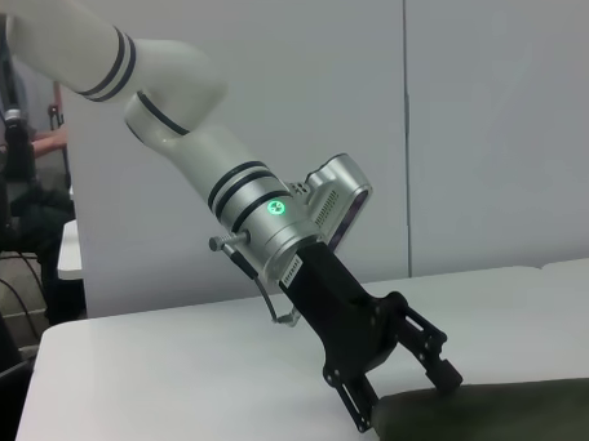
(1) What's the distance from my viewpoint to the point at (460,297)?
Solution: 0.887 m
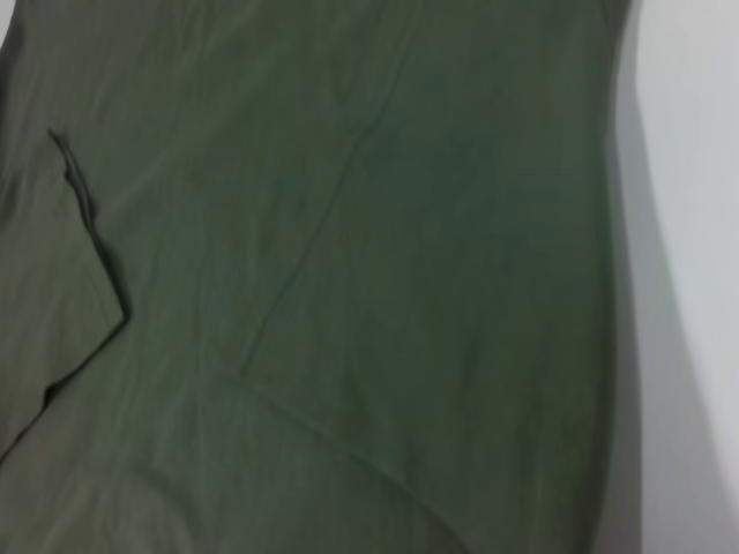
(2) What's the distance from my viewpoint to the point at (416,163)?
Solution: 0.275 m
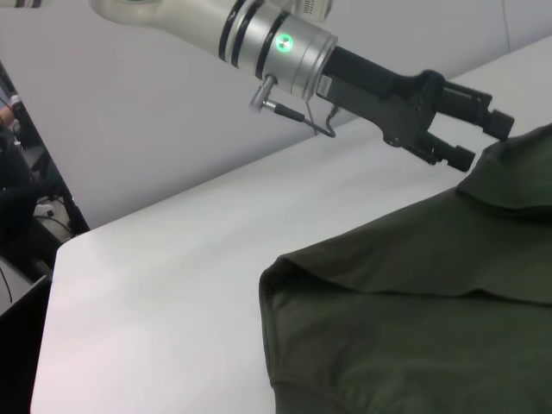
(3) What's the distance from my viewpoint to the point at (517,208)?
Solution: 0.456 m
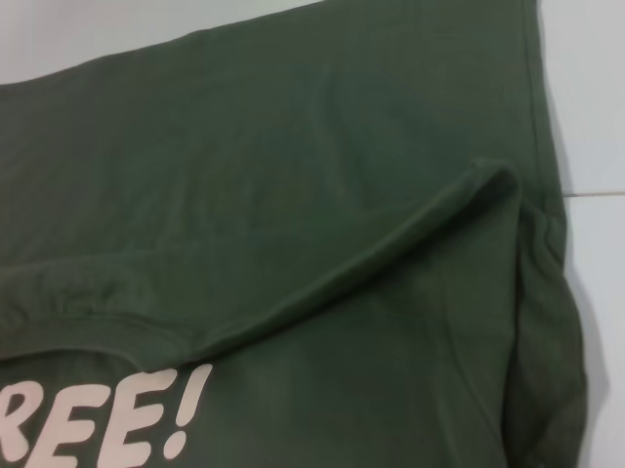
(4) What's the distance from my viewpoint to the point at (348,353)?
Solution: 0.288 m
